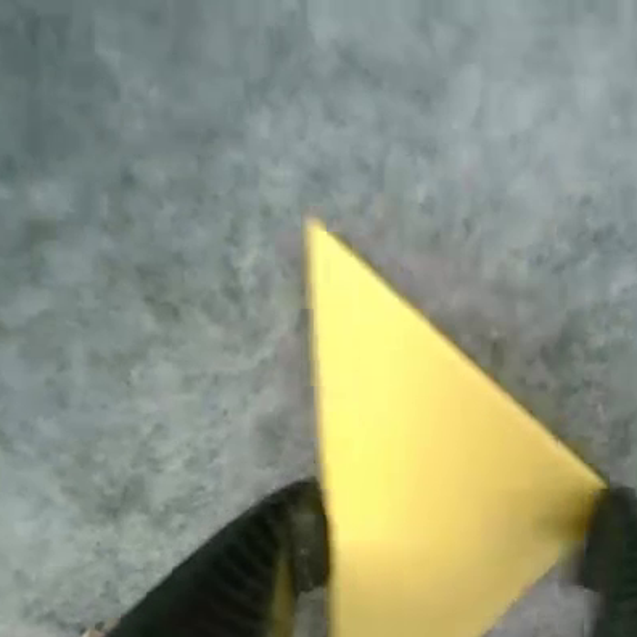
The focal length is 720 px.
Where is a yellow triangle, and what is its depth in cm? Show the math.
Pixel: (456, 499)
Endpoints: (324, 491), (597, 475)
Span in pixels = sqrt((597 - 324)**2 + (491 - 475)**2) = 273 px
Physical span ~ 4.5 cm
Distance = focal length * physical span / span in pixels = 720 * 4.5 / 273 = 11.9 cm
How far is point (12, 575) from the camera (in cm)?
11.8
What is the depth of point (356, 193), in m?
0.100
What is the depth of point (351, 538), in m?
0.117
